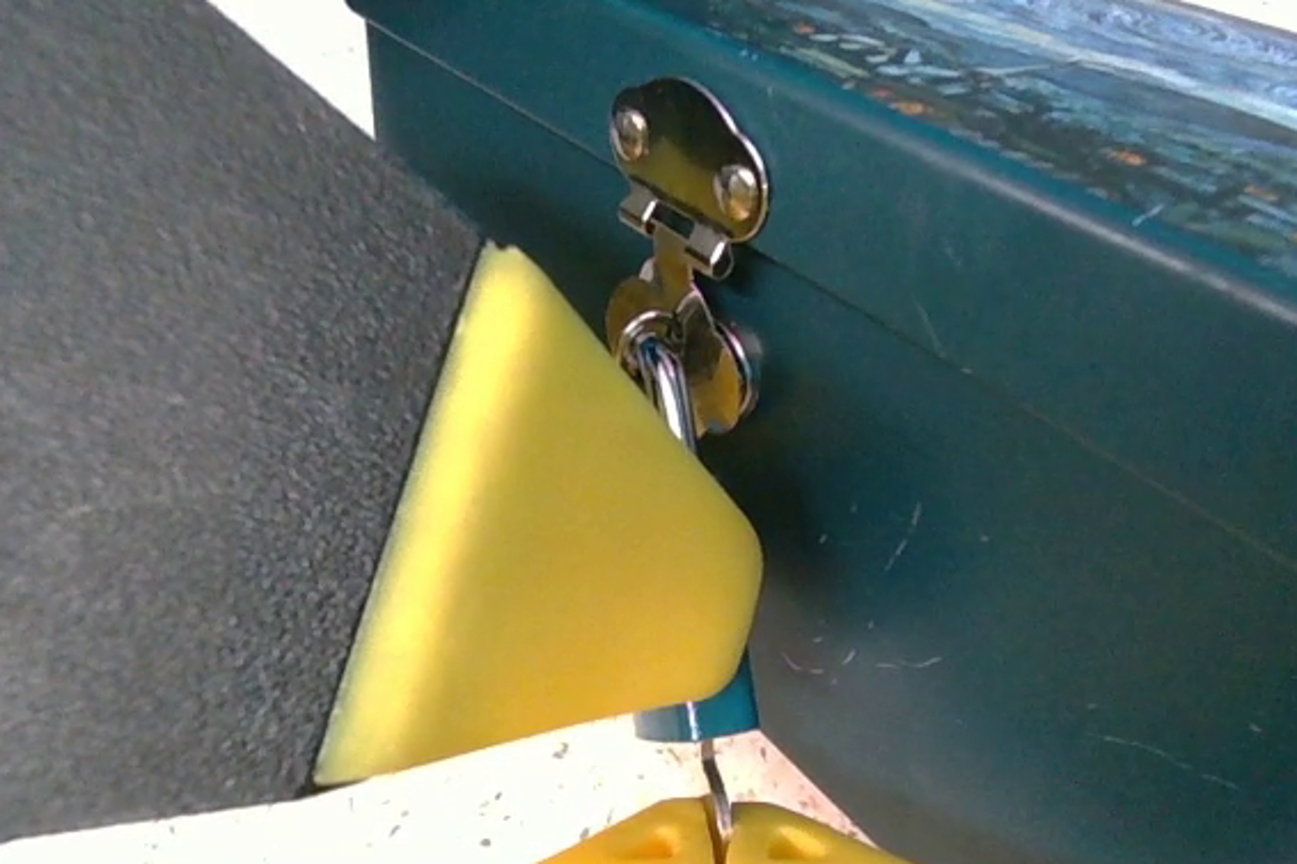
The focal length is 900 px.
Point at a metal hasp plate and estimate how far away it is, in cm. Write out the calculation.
Location: (695, 175)
Edge pixels: (686, 376), (690, 83)
Size in the image = √((690 − 686)² + (376 − 83)²) = 293 px
Physical size ≈ 2.9 cm
Distance = focal length × physical size / size in the image = 900 × 2.9 / 293 = 8.9 cm
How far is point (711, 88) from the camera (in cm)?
8.0
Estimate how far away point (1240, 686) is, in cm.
6.8
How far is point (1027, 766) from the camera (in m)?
0.089
